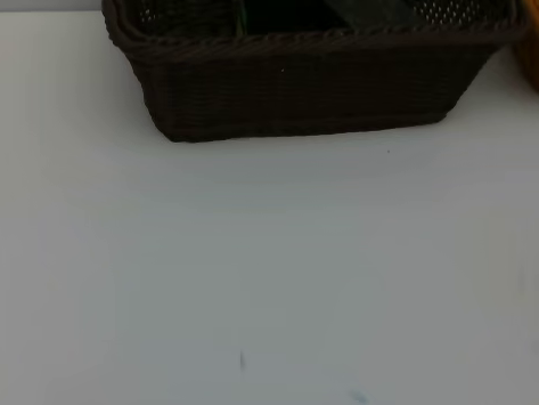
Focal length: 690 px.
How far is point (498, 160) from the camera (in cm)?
55.0
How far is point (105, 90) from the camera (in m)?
0.57
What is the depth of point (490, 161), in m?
0.55
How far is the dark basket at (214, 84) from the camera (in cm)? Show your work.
Actual size ≈ 24.9 cm
Edges: (133, 70), (479, 70)
Apparent size = 479 - 133 = 346 px
Depth = focal length · actual size / apparent size = 690 · 24.9 / 346 = 49.7 cm
